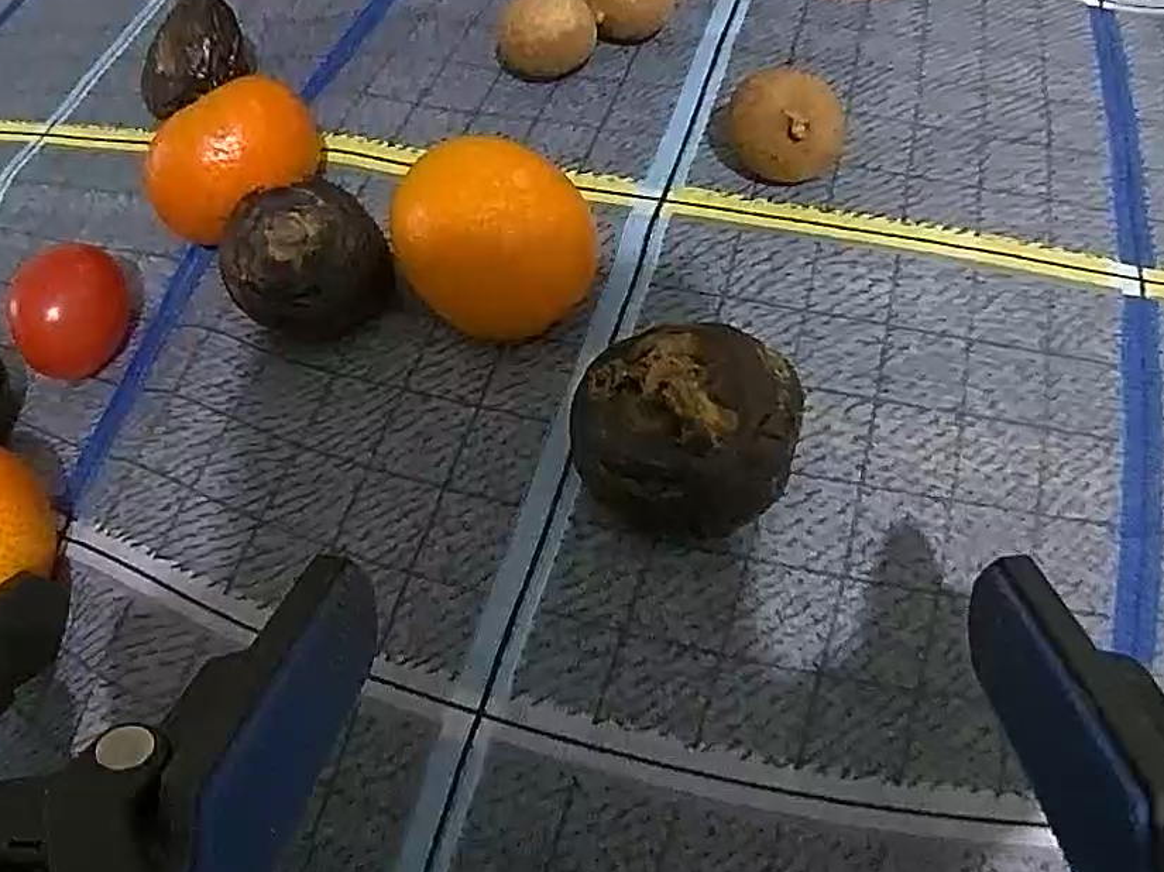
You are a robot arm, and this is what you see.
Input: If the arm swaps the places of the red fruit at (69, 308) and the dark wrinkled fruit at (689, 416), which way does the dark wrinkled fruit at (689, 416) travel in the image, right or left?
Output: left
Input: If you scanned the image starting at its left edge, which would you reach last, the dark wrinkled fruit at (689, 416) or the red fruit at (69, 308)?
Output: the dark wrinkled fruit
